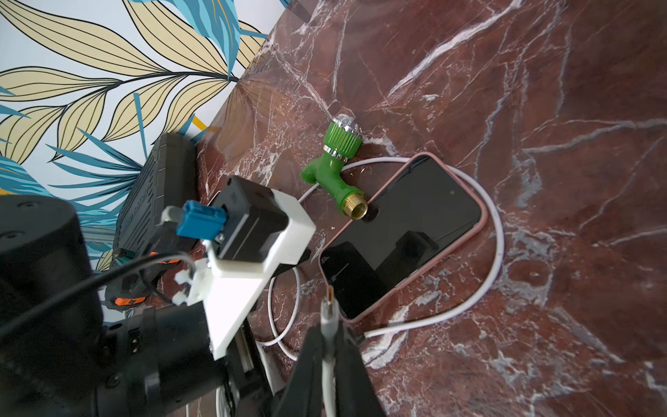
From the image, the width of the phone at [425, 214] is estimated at 7.4 cm.
